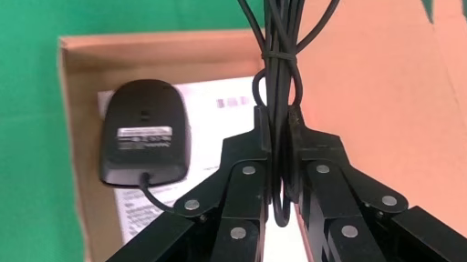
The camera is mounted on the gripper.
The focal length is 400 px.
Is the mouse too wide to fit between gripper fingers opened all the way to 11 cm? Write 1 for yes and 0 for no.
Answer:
0
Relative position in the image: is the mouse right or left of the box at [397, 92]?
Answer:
left
